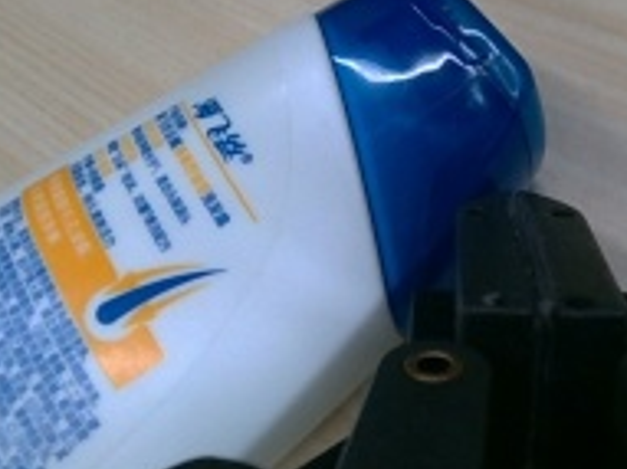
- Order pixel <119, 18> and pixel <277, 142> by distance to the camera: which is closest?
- Pixel <277, 142>
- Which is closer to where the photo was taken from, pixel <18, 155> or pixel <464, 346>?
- Pixel <464, 346>
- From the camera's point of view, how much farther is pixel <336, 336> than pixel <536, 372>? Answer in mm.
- About 24 millimetres
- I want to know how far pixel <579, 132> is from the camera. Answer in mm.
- About 128 millimetres
